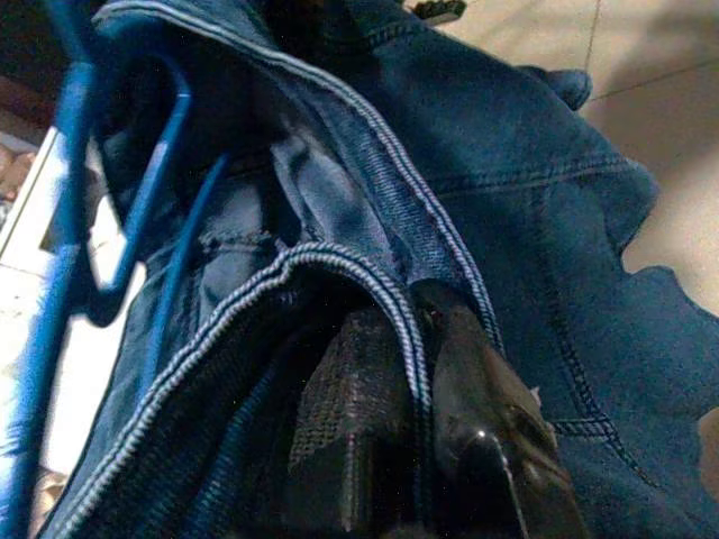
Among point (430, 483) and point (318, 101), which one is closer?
point (430, 483)

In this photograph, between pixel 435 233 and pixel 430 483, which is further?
pixel 435 233

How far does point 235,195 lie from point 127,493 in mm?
121

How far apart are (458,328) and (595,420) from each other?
82 mm

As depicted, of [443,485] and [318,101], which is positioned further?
[318,101]

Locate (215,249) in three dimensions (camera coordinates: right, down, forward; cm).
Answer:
(-5.4, -0.8, 16.5)

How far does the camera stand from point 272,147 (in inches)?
5.94

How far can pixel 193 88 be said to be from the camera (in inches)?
5.51

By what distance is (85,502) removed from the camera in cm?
6.1

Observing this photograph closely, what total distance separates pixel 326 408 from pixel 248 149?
12.9 cm

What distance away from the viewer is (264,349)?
0.08 meters

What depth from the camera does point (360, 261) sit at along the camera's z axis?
69 mm

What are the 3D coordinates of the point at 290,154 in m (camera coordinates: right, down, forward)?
(-0.022, -0.036, 0.138)

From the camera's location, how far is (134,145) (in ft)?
0.49

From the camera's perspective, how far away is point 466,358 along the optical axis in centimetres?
6.5

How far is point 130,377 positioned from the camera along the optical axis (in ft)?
0.49

